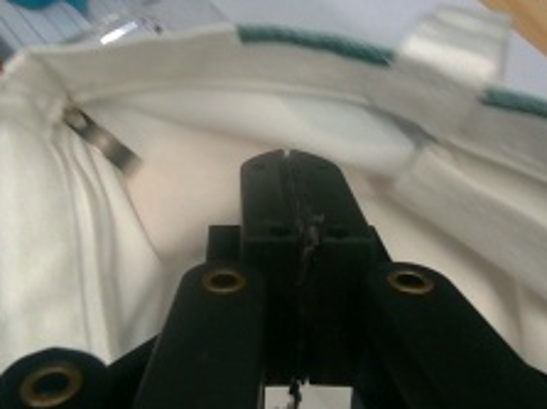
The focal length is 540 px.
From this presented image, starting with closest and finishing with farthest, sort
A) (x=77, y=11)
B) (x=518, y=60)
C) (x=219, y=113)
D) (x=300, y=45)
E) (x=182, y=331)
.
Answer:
(x=182, y=331)
(x=300, y=45)
(x=219, y=113)
(x=77, y=11)
(x=518, y=60)

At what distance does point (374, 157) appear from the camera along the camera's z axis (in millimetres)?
176

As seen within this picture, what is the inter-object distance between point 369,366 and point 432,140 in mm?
107

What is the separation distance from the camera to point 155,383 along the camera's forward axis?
0.06 m

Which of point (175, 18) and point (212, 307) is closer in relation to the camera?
point (212, 307)

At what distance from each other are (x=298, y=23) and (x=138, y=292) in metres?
0.20

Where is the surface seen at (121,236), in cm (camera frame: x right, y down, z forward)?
(-5.2, 1.1, 17.8)

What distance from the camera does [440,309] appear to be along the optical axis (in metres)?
0.07

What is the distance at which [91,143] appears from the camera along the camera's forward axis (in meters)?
0.18

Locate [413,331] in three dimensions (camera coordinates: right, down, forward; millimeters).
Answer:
(16, 15, 66)

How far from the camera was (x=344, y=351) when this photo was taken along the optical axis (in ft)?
0.27

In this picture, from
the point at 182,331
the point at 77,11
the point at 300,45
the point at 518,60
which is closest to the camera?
the point at 182,331

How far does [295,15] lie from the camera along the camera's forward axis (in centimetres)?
31.9

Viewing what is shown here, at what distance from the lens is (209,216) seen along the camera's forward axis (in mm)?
189

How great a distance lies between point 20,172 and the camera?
0.507 ft

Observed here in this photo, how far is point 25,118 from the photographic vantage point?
0.16 m

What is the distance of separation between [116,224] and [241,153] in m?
0.05

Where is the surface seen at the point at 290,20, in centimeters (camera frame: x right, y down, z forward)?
(1.0, -11.1, 31.6)

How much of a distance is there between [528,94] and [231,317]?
1.044 ft

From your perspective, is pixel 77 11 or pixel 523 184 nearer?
pixel 523 184

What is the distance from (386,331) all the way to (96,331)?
4.60 inches

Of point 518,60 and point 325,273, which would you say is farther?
point 518,60
